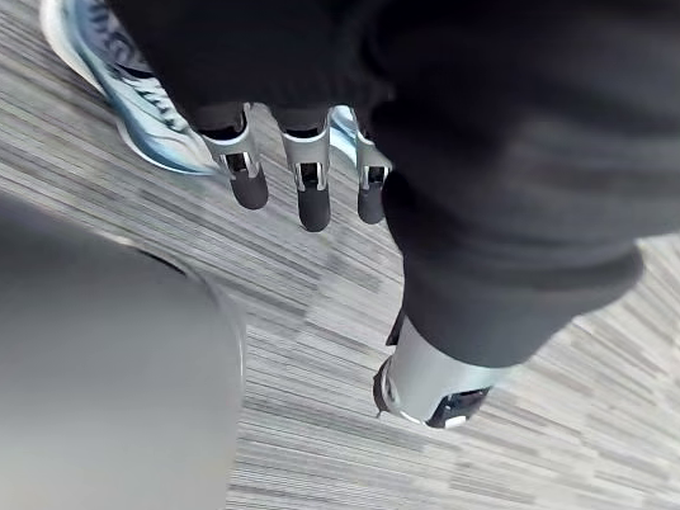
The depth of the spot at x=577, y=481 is 102.1 cm.
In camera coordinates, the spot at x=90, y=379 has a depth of 11.0 cm.
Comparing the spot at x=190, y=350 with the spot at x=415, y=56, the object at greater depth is the spot at x=190, y=350.
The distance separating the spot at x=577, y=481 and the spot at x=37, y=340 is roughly 133.4 cm.
